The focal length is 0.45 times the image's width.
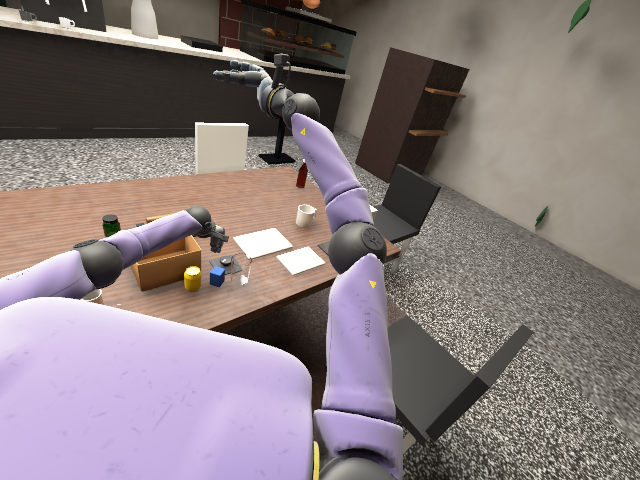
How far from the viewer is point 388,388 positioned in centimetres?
35.6

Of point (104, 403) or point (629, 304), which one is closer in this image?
point (104, 403)

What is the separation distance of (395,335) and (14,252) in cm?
152.8

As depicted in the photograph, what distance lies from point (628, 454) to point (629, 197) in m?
2.866

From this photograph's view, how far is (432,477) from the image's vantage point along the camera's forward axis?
1439mm

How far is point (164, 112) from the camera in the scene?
3.789 m

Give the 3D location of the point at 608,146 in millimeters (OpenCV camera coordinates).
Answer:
(3247, -1052, 3395)

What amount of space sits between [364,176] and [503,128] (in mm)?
1975

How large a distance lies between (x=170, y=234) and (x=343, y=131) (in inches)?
236.01

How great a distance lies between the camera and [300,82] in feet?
15.530

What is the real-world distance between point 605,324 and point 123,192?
3932mm

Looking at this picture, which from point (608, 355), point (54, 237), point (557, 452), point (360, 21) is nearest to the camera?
point (54, 237)

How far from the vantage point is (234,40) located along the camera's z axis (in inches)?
220.87

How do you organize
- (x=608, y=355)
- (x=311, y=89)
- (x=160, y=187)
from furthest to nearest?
(x=311, y=89) → (x=608, y=355) → (x=160, y=187)

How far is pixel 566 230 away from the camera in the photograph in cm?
385.2

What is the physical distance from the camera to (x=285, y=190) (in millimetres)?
1830

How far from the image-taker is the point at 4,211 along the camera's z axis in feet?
3.810

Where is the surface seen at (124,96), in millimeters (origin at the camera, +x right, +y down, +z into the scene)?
(-2233, -1639, 3444)

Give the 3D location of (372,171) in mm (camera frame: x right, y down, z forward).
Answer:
(793, -1035, 4556)

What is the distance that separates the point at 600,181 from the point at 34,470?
4.859m

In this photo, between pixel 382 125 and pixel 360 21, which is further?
pixel 360 21

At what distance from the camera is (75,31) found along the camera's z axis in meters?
2.887
